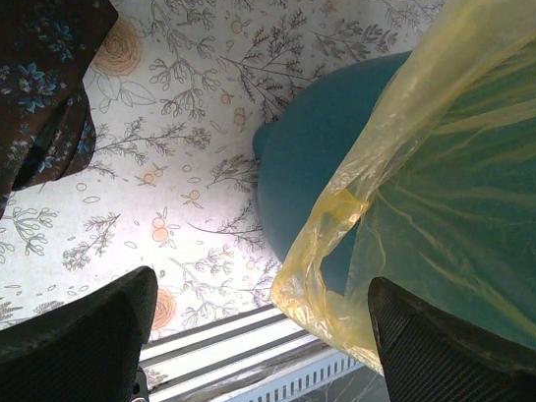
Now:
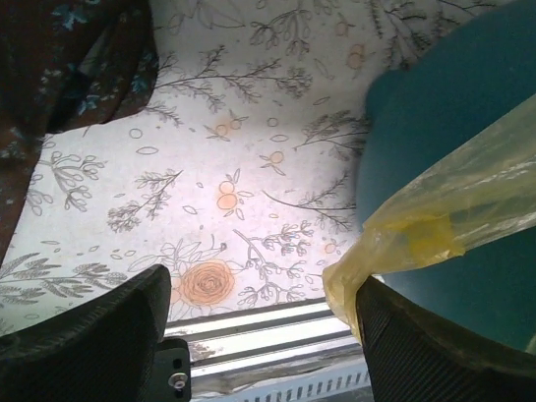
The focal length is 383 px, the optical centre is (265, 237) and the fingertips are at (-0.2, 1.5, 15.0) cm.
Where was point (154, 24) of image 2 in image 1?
[90, 106]
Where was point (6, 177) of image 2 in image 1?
out of view
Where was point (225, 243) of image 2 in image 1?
[164, 270]
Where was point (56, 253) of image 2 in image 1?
[18, 295]
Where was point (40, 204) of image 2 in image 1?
[4, 253]
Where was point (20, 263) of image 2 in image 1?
out of view
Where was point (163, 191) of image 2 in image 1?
[107, 231]
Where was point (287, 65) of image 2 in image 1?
[191, 126]
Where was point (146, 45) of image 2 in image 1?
[86, 120]
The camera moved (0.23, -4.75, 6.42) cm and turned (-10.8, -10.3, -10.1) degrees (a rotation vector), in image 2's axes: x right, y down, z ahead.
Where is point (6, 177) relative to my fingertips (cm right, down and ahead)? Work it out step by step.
In image 1: out of view, so can't triangulate
Depth ≈ 18.8 cm
Right of the camera ≈ -12.9 cm
Down from the camera ≈ -3.0 cm
From the fingertips = (right, down, depth) − fingertips = (-12.9, -3.0, 18.8) − (-0.2, 1.5, 15.0) = (-12.7, -4.5, 3.8) cm
Is that point where the fingertips would close? no
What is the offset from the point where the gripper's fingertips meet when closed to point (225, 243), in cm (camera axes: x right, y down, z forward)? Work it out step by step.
In image 1: (164, 270)
Lens distortion: small
Corrected for the turn = (164, 270) rotated by (10.8, 10.3, 10.1) degrees = (237, 186)
Parallax in y = 186 − 243 = -57 px
Pixels from centre = 186 − 237 = -51 px
Depth = (focal length × move down − pixels from centre × move ahead) / parallax = (383 × (-4.75) − (-51) × 6.42) / (-57) = (-1819.25 − (-327.42)) / (-57) = -1491.83 / (-57) = 26.2 cm
Right of the camera = (x − centre x) × depth / focal length = (225 − 265) × 26.2 / 383 = -2.7 cm
Down from the camera = (y − centre y) × depth / focal length = (243 − 237) × 26.2 / 383 = 0.4 cm
From the fingertips = (right, down, depth) − fingertips = (-2.7, 0.4, 26.2) − (-0.2, 1.5, 15.0) = (-2.5, -1.1, 11.2) cm
Is that point where the fingertips would close? no
